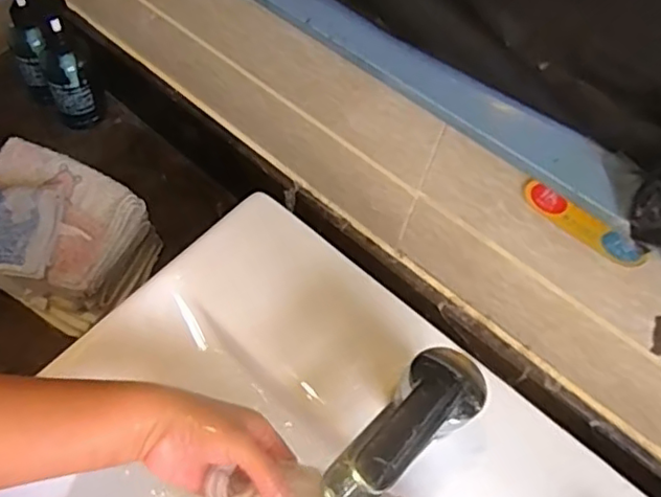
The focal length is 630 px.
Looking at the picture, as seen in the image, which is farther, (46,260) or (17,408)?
(46,260)

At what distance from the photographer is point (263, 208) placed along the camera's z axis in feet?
1.837

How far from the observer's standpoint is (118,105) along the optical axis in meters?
0.770

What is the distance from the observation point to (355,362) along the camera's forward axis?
515mm

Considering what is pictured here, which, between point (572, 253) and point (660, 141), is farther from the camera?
point (572, 253)

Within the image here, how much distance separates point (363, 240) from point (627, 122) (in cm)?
29.4

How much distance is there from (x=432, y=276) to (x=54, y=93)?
1.554 ft

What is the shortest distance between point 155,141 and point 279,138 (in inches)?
9.07

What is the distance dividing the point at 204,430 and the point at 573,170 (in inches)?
10.73

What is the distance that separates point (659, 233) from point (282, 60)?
29.8 cm

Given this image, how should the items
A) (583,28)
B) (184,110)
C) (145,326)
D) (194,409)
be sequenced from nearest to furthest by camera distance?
(583,28)
(194,409)
(145,326)
(184,110)

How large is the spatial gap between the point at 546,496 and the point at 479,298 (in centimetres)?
15.9

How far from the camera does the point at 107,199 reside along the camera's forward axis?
59.5 centimetres

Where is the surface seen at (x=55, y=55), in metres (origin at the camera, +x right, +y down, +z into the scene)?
(-0.316, -0.223, 0.679)

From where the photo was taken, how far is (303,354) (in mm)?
521

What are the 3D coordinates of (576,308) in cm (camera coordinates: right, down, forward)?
(17.0, 4.2, 49.1)

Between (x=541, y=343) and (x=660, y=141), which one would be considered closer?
(x=660, y=141)

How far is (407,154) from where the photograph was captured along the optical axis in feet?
1.627

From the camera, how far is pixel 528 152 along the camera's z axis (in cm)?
37.8

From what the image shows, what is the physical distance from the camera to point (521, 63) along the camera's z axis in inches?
13.90

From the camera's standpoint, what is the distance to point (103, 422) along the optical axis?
39.3 centimetres

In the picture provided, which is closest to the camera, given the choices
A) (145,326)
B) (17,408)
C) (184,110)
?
(17,408)

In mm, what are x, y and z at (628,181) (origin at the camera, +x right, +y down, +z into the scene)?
(149, -35, 358)
